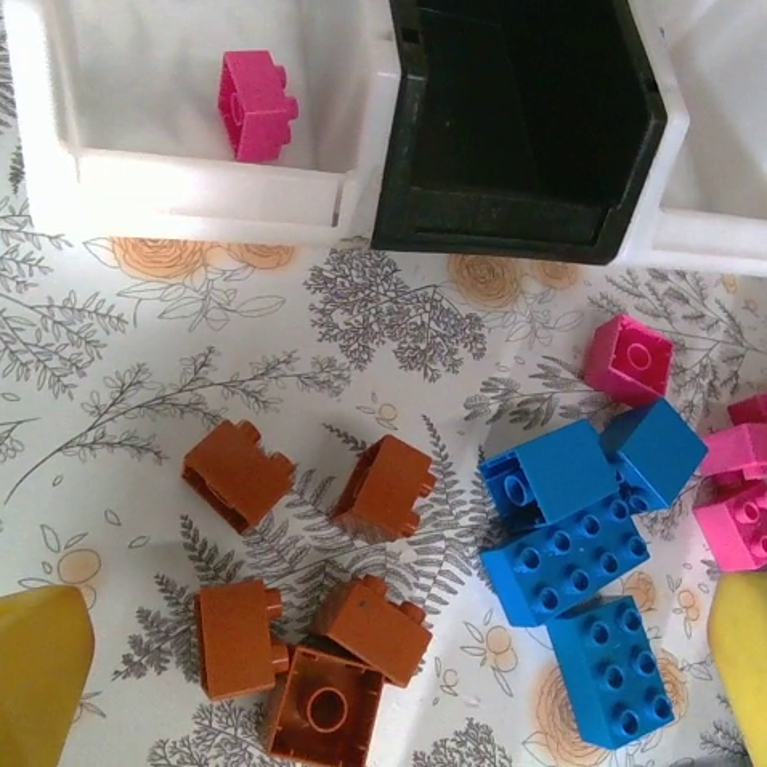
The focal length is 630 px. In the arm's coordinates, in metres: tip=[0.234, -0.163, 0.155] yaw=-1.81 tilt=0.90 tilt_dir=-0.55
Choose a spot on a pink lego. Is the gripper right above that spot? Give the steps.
Pink lego: at (259, 105)
Spot straight below the gripper: (269, 626)
Offset right in the image ~ -0.019 m
Offset up in the image ~ 0.195 m
Image right, in the arm's axes = (cos(yaw), sin(yaw)) = (cos(-1.81), sin(-1.81)) = (-0.237, -0.972)
Image up, in the arm's axes = (-sin(yaw), cos(yaw)) = (0.972, -0.237)
Move = offset right * image right + offset up * image up = -0.019 * (-0.237, -0.972) + 0.195 * (0.972, -0.237) = (0.194, -0.028) m
Goal = tip + move = (0.234, -0.163) + (0.194, -0.028) = (0.428, -0.191) m
Distance to move = sqrt(0.194**2 + (-0.028)**2) = 0.196 m
Lined up (within 0.02 m)? 0.196 >= 0.02, so no
